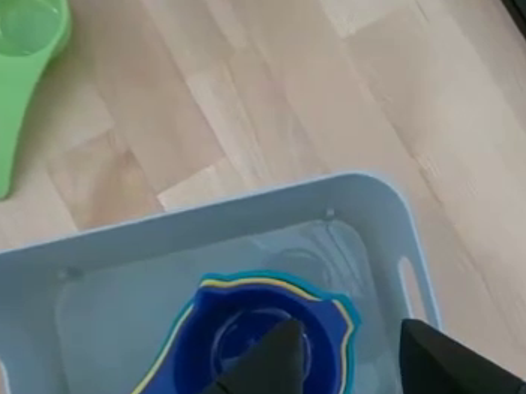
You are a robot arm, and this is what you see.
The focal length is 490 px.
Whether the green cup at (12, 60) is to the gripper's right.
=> No
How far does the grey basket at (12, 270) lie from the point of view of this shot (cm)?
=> 21.2 cm
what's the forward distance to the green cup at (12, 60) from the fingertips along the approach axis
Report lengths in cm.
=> 18.1 cm
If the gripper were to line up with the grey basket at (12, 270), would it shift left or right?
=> Left
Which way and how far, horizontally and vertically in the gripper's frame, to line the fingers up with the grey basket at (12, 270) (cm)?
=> Left by 14.2 cm, down by 2.5 cm
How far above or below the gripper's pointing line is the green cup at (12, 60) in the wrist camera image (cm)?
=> Up by 6.2 cm
